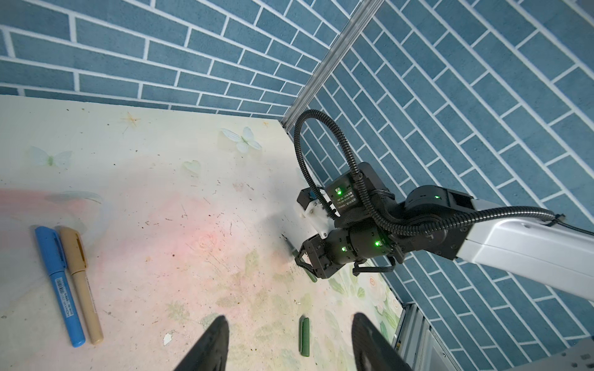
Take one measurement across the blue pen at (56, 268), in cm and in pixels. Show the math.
True size ≈ 13.9 cm
Opposite edges: (45, 227), (79, 346)
Apparent size = √((79 - 45)² + (346 - 227)²) = 124 px
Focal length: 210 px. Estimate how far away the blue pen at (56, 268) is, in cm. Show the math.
Distance from the camera = focal length × true size / apparent size = 210 × 13.9 / 124 = 23.5 cm
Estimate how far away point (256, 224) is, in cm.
45.4
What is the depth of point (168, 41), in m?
0.370
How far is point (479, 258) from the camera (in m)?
0.219
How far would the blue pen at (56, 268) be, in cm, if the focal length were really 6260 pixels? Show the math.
Distance from the camera = focal length × true size / apparent size = 6260 × 13.9 / 124 = 701.7 cm
